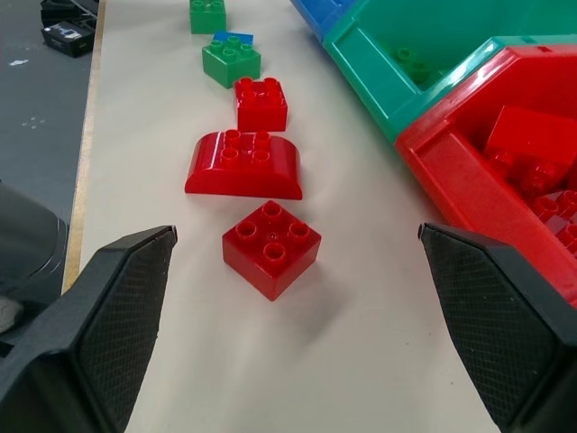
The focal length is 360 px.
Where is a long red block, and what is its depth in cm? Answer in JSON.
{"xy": [271, 247], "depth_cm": 14.9}
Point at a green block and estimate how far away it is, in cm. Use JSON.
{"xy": [229, 60], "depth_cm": 25.7}
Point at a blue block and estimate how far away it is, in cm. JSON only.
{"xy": [321, 13], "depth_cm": 27.7}
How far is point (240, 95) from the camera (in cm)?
23.1
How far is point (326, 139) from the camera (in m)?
0.24
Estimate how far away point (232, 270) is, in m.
0.16
